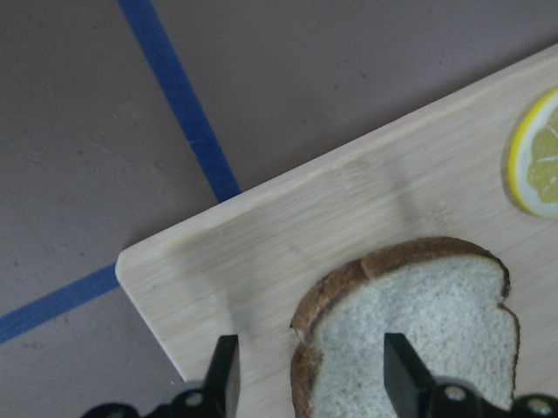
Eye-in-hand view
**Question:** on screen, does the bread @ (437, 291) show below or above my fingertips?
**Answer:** above

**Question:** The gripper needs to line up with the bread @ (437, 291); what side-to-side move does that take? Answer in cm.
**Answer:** right by 5.1 centimeters

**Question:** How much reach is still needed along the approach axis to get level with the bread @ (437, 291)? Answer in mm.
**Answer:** 5 millimeters

